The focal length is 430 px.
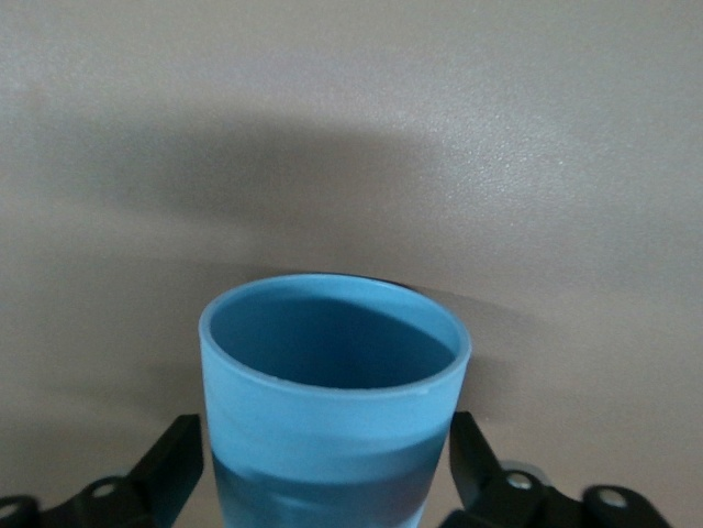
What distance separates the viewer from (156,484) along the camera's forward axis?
0.116 meters

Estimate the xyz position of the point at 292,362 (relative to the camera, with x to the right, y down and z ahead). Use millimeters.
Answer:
(-24, 37, 163)

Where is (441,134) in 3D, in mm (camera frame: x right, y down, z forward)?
(29, -44, 144)

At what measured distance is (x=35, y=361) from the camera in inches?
6.65

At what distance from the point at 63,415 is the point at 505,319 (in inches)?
7.20

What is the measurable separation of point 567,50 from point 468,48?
0.032 m

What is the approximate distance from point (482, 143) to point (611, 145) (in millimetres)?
43

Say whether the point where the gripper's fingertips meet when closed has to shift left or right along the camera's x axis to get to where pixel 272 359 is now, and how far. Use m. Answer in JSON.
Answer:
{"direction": "left", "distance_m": 0.020}

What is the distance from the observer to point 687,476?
17.1 centimetres

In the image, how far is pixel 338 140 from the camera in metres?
0.145

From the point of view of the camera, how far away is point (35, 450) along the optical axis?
17.9 cm

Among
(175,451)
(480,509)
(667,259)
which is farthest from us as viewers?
(667,259)

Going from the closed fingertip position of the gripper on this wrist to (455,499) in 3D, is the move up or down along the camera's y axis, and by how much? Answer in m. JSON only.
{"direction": "down", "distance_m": 0.041}

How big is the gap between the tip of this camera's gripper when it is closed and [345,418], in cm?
6.7

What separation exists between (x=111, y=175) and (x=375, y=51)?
0.102 meters

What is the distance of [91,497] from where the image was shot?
101mm

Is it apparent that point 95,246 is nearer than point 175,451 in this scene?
No

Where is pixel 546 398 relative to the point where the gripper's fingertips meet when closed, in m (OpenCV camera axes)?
(0.086, -0.008, 0.001)

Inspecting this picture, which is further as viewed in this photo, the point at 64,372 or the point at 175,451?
the point at 64,372

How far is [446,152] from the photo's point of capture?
0.476 ft

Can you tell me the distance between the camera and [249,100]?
143 mm

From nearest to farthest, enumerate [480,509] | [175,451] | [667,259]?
[480,509], [175,451], [667,259]

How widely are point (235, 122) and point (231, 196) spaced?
0.083 feet

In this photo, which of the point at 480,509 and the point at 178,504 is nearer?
the point at 480,509

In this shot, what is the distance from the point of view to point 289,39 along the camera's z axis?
0.138 meters

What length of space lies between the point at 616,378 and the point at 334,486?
0.120 metres

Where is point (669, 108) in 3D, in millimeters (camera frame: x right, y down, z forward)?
(104, -52, 139)
